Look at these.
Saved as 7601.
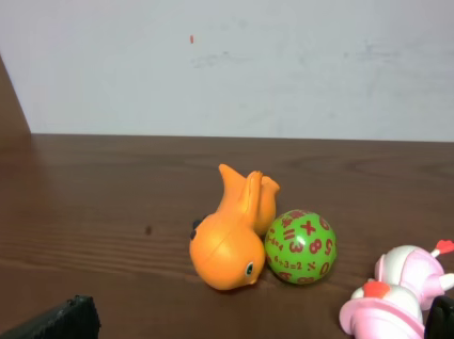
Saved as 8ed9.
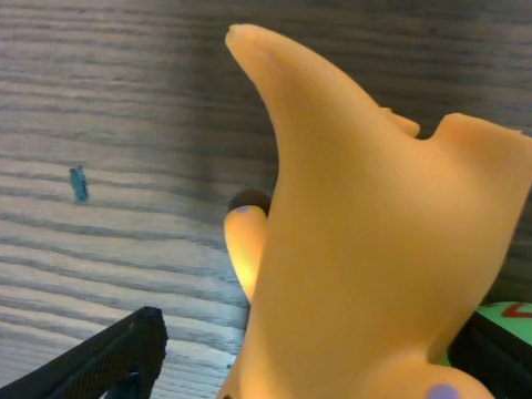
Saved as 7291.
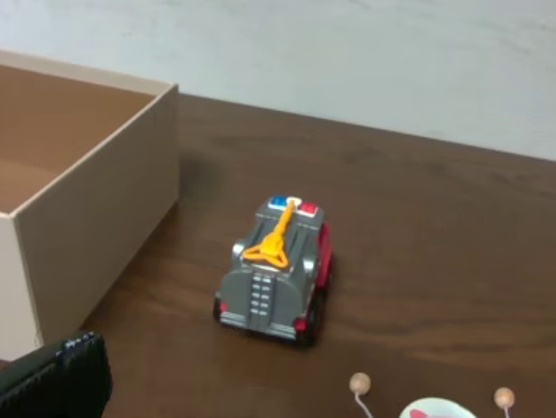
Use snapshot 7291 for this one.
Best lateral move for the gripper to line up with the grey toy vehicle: left.
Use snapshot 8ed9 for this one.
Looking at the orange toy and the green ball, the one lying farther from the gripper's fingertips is the green ball.
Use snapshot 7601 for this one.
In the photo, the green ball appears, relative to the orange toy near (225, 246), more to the right.
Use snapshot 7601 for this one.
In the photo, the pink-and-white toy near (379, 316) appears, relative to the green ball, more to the right.
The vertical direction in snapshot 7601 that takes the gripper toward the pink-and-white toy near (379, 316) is down.
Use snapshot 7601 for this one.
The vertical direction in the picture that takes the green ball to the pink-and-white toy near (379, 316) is down.
